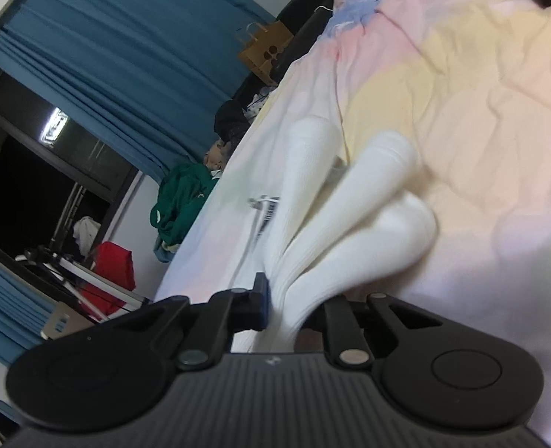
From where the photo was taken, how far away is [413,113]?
0.232 m

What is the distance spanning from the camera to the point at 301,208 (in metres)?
0.113

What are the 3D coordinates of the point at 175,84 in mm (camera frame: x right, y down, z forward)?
(-613, -855, 1466)

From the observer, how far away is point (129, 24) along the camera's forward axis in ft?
4.069

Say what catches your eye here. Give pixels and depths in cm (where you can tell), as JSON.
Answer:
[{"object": "paper bag", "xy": [266, 52], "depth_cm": 137.9}, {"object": "red garment", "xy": [110, 274]}, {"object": "pastel bed cover", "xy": [455, 105], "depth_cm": 19.0}, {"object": "dark window", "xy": [17, 189]}]

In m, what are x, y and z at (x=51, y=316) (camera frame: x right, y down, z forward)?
(-0.985, 0.416, 0.872)

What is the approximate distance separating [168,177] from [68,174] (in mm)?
815

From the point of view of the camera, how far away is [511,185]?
0.420ft

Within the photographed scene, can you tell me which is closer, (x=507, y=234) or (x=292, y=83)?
(x=507, y=234)

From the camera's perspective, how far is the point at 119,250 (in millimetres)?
1264

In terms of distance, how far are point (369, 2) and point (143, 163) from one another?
141.1 centimetres

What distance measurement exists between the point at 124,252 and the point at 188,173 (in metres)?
0.542

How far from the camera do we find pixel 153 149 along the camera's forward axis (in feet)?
4.814

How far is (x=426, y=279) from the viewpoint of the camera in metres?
0.156

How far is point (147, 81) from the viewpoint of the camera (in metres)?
1.388

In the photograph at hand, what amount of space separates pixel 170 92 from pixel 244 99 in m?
0.484

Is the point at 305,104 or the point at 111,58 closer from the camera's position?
the point at 305,104

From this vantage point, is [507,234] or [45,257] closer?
[507,234]
